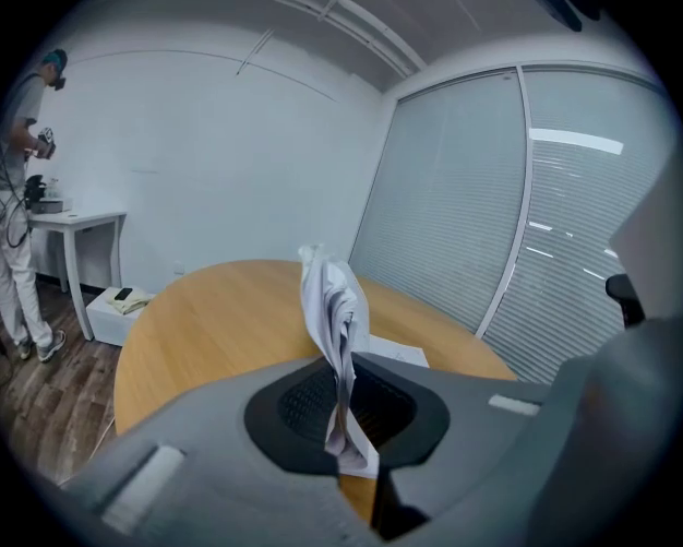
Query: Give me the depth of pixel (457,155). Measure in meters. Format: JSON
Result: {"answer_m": 0.747}
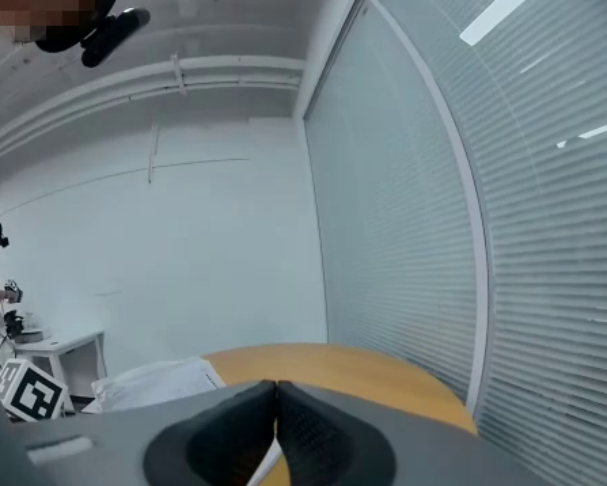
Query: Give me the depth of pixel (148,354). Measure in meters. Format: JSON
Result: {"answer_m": 1.280}
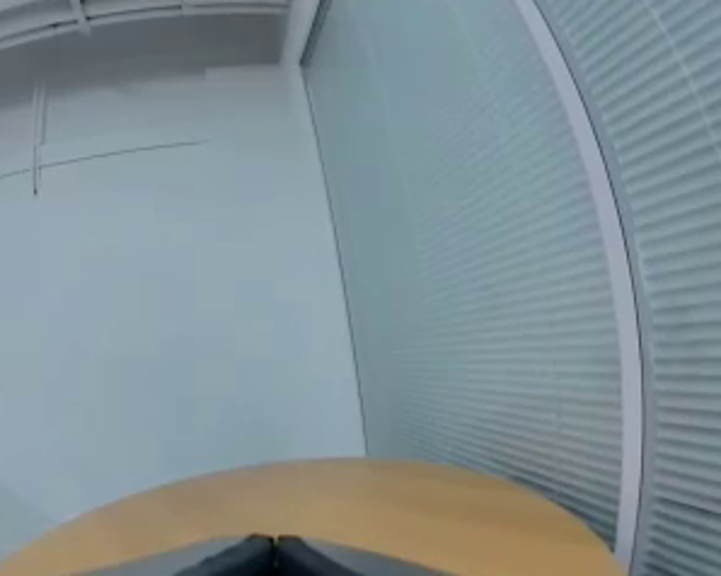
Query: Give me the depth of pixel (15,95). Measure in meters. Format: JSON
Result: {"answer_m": 1.467}
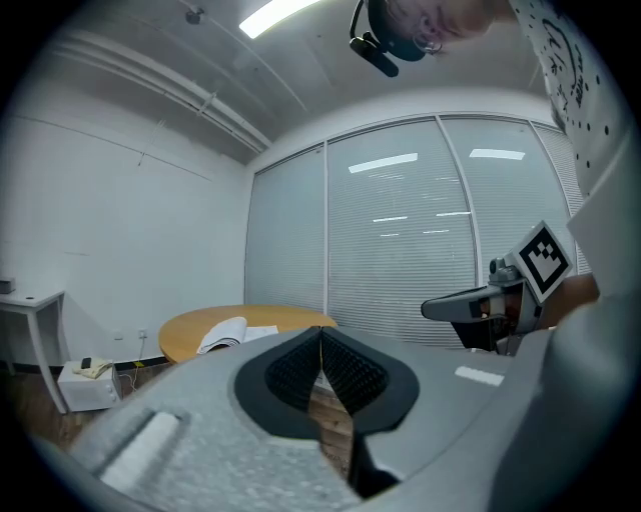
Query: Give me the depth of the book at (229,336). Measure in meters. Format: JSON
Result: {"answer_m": 0.477}
